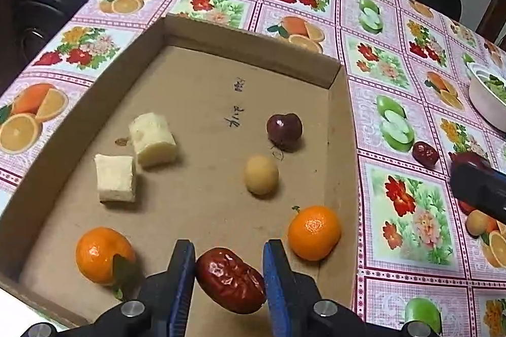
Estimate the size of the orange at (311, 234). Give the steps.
Actual size ≈ 3.6 cm
Endpoints: (298, 255), (330, 208)
Apparent size = √((330 - 298)² + (255 - 208)²) = 57 px
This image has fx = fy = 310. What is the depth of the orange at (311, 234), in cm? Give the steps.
Depth = focal length × actual size / apparent size = 310 × 3.6 / 57 = 19.6 cm
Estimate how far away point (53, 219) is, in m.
0.191
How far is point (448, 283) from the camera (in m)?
0.206
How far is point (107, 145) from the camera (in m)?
0.236
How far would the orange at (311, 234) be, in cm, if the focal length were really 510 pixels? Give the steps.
Depth = focal length × actual size / apparent size = 510 × 3.6 / 57 = 32.2 cm
